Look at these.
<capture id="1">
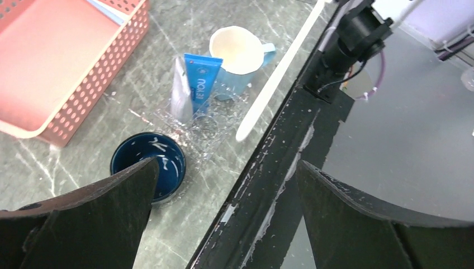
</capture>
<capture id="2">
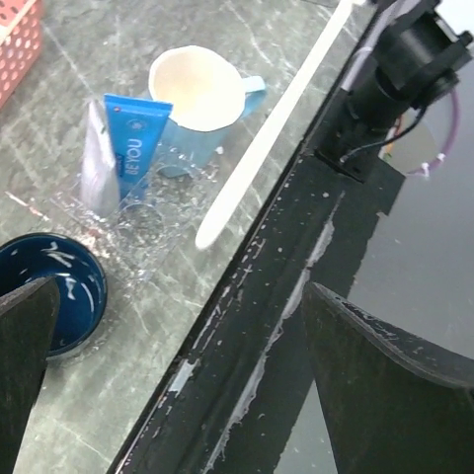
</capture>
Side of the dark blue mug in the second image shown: left.
